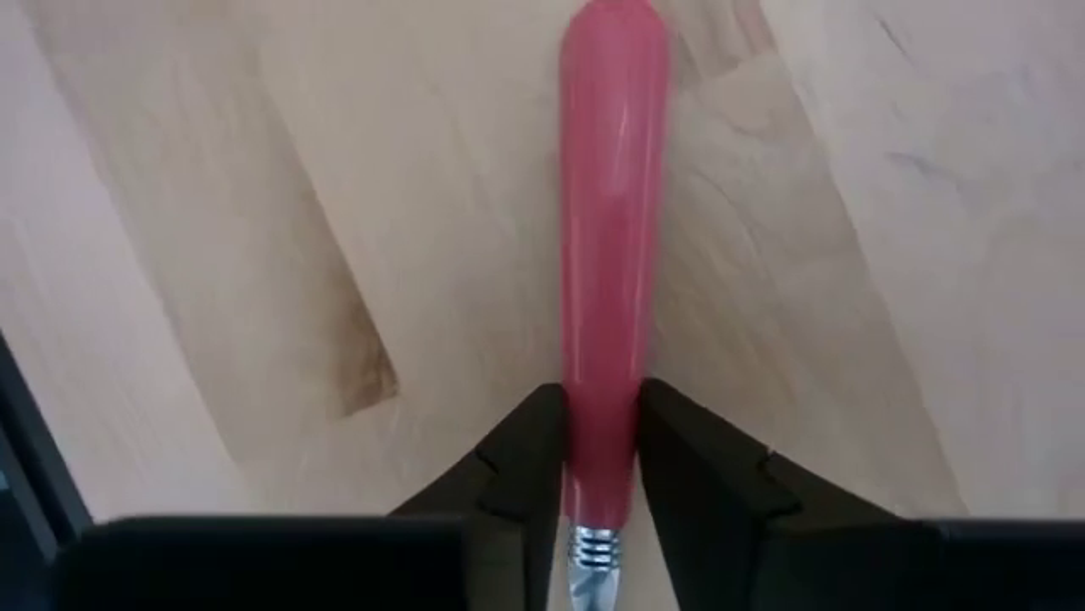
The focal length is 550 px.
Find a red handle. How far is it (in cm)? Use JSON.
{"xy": [616, 36], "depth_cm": 7.9}
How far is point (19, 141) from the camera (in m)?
0.090
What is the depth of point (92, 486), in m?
0.101
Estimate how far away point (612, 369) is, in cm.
8.8
